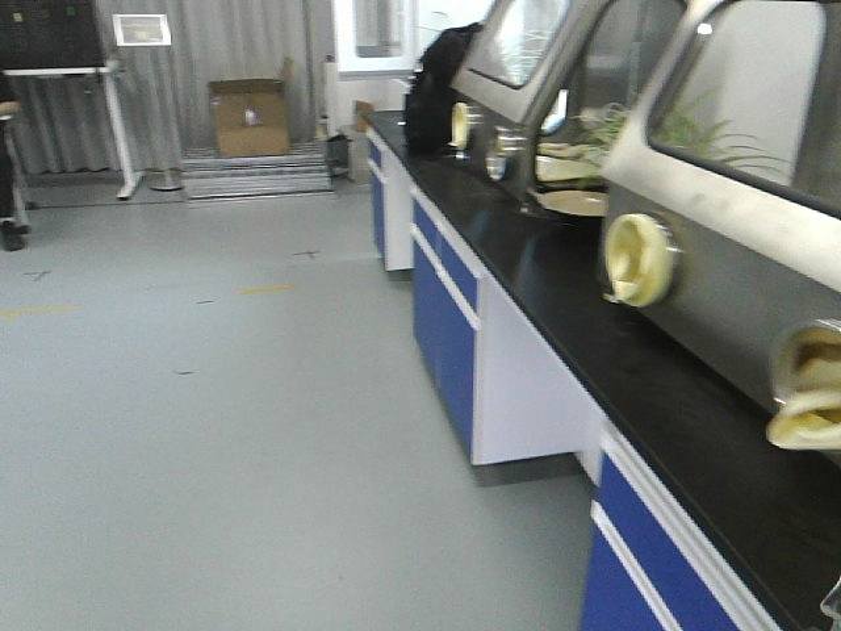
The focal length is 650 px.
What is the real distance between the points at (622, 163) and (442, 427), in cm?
119.1
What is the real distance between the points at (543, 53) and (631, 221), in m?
0.763
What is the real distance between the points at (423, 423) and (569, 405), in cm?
50.3
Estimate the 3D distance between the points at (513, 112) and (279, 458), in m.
1.216
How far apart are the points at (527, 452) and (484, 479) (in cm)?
15.3
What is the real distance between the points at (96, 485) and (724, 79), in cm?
209.8
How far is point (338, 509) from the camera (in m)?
1.847
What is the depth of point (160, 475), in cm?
196.5
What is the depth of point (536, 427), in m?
1.875
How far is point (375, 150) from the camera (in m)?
2.930
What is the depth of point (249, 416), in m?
2.212
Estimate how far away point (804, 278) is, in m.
0.751
